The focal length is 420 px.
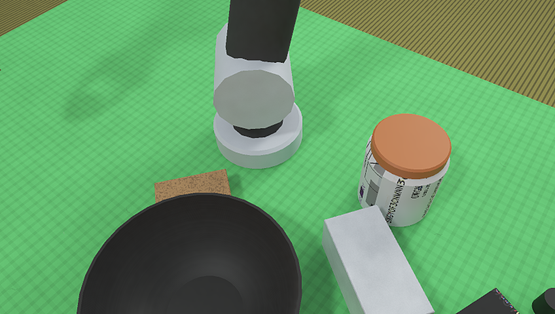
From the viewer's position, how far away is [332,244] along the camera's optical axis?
0.421 m

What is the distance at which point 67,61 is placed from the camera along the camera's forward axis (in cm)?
68.7

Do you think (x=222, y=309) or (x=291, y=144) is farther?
(x=291, y=144)

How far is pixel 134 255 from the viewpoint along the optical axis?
42.3cm

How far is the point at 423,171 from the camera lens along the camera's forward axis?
398 mm

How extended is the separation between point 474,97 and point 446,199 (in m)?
0.189

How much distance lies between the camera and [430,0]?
2.378 meters

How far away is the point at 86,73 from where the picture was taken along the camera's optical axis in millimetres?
667

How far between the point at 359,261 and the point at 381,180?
0.278ft

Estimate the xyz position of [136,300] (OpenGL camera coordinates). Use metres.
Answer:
(-0.139, -0.142, -0.417)

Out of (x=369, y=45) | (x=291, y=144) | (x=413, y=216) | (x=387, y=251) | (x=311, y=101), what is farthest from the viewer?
(x=369, y=45)

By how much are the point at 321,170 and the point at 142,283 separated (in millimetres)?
246

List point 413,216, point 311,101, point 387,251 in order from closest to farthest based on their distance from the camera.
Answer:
1. point 387,251
2. point 413,216
3. point 311,101

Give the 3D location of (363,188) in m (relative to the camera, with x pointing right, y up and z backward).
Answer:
(0.095, -0.035, -0.468)

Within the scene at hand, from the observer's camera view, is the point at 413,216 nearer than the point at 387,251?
No

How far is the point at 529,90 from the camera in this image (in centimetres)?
190.7

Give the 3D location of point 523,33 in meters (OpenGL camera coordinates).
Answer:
(1.262, 0.632, -2.165)

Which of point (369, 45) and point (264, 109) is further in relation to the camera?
point (369, 45)

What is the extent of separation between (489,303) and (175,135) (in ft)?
1.373

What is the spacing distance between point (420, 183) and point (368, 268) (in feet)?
0.317

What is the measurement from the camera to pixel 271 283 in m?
0.418

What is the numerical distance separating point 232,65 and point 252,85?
3.0cm

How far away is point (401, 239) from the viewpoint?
0.470 m
